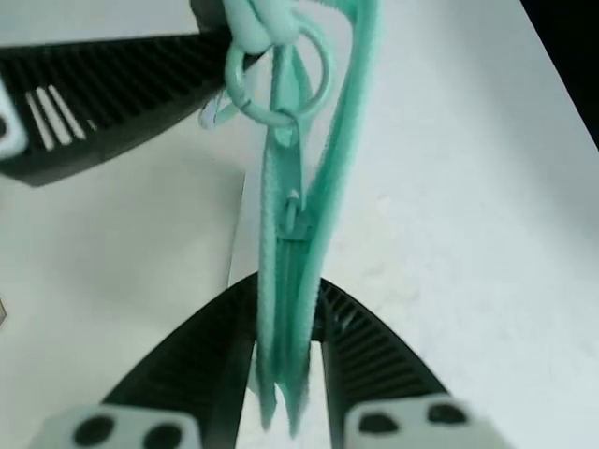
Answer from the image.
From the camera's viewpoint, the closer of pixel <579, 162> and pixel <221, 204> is pixel <221, 204>.
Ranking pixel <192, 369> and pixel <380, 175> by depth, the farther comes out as pixel <380, 175>.
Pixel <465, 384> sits 12.9in from the camera.
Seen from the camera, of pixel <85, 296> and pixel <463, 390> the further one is pixel <463, 390>.
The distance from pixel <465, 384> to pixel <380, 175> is 6.8in.
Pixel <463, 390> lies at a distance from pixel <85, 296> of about 11.0in.
